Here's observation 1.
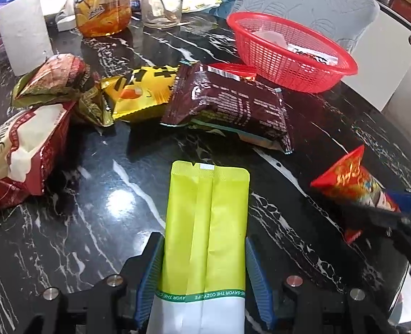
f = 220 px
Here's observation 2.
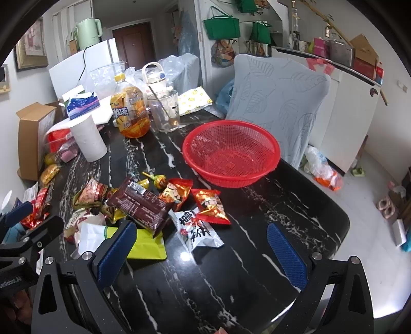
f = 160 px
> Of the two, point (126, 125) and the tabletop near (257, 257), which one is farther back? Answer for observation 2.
point (126, 125)
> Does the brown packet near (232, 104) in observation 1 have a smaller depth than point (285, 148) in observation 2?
yes
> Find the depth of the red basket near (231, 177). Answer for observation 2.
0.219m
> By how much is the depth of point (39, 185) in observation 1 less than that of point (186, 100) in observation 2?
0.394m
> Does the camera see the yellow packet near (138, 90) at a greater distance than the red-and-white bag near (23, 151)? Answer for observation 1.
yes
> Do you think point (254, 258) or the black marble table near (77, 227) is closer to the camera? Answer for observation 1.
point (254, 258)
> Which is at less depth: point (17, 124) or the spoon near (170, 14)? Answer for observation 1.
point (17, 124)
